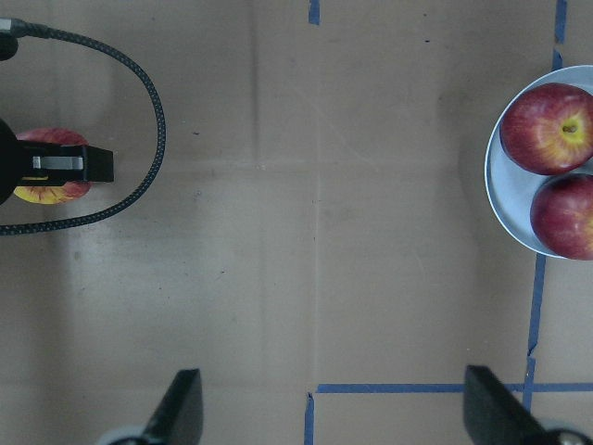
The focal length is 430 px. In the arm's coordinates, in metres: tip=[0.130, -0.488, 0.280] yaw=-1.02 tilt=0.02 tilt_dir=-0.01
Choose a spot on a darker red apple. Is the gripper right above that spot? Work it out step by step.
Darker red apple: at (562, 203)
Going straight down, the gripper lands at: (309, 256)
Gap right in the image ≈ 0.225 m
Gap up in the image ≈ 0.051 m
Image right, in the arm's axes = (cos(yaw), sin(yaw)) = (cos(-1.02), sin(-1.02)) = (0.523, -0.852)
Image up, in the arm's axes = (-sin(yaw), cos(yaw)) = (0.852, 0.523)
Move = gap right × image right + gap up × image up = 0.225 × (0.523, -0.852) + 0.051 × (0.852, 0.523) = (0.161, -0.165) m
Goal = tip + move = (0.130, -0.488) + (0.161, -0.165) = (0.291, -0.653) m
Length of the move = √(0.161² + (-0.165)²) = 0.231 m
Lined up (within 0.02 m)? 0.231 ≥ 0.02, so no
